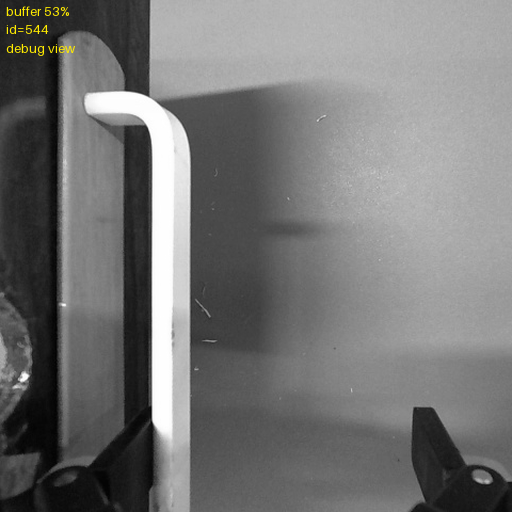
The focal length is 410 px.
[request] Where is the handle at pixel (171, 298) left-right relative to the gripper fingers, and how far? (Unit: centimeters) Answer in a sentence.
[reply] To be in line with the handle at pixel (171, 298), the fingertips should slide 3.5 cm to the left.
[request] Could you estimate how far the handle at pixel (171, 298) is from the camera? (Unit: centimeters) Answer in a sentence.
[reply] The handle at pixel (171, 298) is at a depth of 12.7 cm.
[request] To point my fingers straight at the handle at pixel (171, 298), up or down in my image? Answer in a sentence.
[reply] Pointing the TCP at the handle at pixel (171, 298) means moving it in the image up.
